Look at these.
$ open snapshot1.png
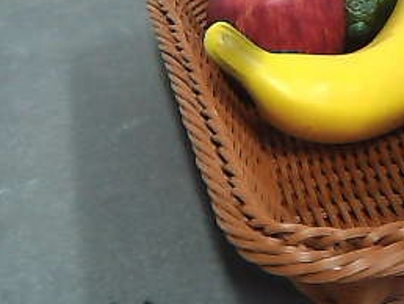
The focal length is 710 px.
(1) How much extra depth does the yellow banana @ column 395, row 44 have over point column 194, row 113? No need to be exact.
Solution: 45 millimeters.
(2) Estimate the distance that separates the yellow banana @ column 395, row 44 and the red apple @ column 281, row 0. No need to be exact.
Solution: 55 millimeters.
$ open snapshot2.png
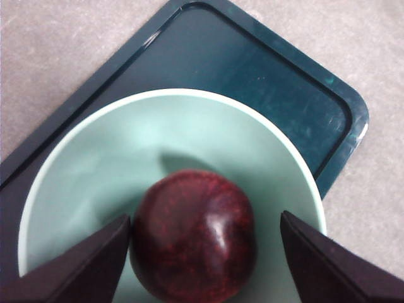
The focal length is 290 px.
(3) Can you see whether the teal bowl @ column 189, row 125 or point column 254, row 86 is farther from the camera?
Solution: Point column 254, row 86.
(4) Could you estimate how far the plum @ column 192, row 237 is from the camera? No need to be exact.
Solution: 105 millimeters.
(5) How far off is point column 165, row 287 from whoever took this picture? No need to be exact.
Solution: 107 millimeters.
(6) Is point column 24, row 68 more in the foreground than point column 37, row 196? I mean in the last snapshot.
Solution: No.
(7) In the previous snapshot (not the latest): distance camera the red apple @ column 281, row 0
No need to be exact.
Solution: 339 millimeters.
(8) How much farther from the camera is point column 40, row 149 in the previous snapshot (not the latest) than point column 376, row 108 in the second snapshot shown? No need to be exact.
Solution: 193 millimeters.
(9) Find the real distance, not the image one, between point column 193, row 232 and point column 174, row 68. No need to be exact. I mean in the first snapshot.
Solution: 75 millimeters.
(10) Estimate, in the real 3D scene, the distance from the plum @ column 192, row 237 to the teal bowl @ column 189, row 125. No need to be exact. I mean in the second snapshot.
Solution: 63 millimeters.
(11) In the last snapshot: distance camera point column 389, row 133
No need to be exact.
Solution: 198 millimeters.
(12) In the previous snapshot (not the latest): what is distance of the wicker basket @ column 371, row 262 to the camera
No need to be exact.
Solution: 211 millimeters.
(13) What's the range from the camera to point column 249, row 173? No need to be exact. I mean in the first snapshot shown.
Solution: 269 millimeters.
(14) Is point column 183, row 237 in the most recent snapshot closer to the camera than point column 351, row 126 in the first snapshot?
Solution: Yes.
